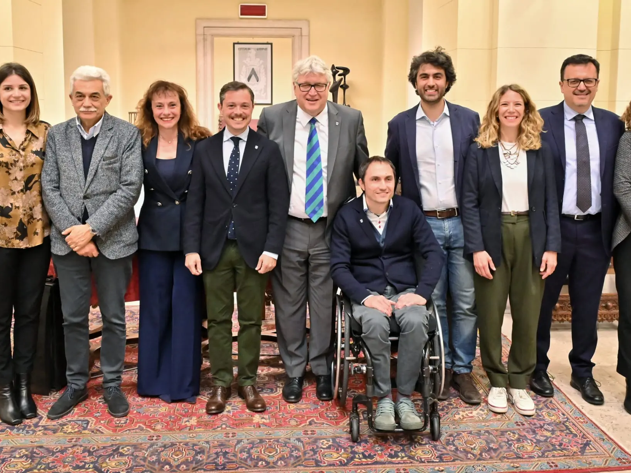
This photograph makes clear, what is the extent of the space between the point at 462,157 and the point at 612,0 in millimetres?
2937

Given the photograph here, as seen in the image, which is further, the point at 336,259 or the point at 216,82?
the point at 216,82

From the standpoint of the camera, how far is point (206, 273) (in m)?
3.15

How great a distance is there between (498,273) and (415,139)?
0.84 m

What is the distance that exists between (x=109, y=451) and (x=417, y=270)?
67.1 inches

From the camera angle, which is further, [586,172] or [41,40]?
[41,40]

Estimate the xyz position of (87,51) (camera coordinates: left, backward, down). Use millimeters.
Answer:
(2684, -7279, -2184)

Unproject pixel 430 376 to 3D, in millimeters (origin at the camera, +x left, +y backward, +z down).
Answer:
(-550, -2893, 672)

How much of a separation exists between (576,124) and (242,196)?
6.01ft

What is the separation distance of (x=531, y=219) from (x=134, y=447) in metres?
2.20

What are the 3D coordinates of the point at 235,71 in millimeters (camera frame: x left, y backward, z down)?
(1035, -7961, -2146)

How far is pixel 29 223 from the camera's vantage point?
9.78 ft

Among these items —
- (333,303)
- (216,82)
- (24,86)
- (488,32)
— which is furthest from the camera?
(216,82)

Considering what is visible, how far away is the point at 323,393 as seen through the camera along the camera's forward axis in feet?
10.9

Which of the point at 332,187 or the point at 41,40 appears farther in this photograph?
the point at 41,40

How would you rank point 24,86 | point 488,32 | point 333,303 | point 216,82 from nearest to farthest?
point 24,86, point 333,303, point 488,32, point 216,82

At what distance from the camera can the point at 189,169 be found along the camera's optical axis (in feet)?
10.4

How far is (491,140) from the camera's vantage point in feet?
10.0

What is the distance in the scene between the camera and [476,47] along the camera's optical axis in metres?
5.08

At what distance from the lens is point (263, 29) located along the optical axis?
26.0 feet

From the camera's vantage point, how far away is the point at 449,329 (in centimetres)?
340

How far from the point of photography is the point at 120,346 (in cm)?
324

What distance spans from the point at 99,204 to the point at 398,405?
1746mm
